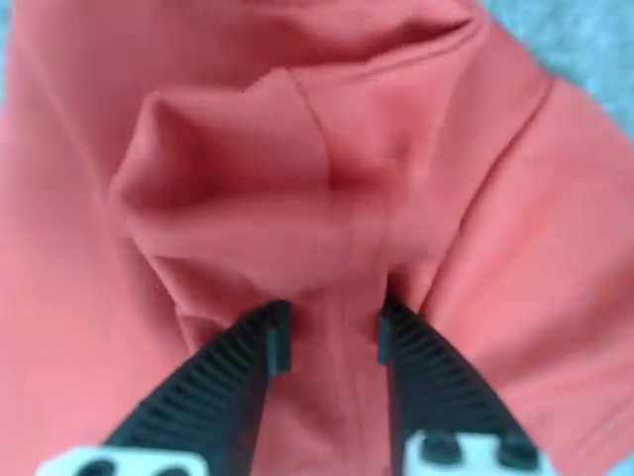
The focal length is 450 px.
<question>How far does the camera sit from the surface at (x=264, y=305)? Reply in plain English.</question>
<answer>Its depth is about 0.121m.</answer>
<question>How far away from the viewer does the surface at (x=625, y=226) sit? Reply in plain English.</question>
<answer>Approximately 0.104m.</answer>
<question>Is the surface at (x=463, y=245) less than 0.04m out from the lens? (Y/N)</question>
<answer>N.</answer>
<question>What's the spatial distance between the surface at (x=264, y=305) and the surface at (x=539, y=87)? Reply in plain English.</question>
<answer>Close to 0.083m.</answer>
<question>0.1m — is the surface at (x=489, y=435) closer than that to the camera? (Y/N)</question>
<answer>Y.</answer>
